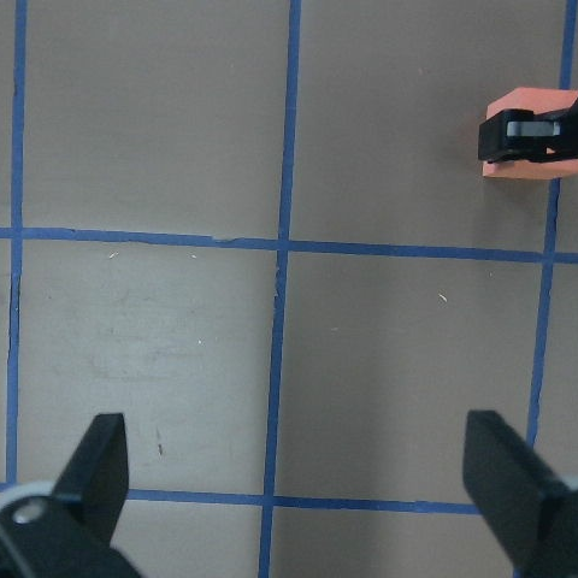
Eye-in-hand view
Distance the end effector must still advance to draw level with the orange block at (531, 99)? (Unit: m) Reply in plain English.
For the fingertips to be even with the orange block at (531, 99), the arm must advance 0.317 meters.
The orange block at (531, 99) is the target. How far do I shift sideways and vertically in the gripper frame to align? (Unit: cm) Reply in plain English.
The in-plane displacement from the gripper axis to the orange block at (531, 99) amounts to 19.8 centimeters to the right and 12.5 centimeters up.
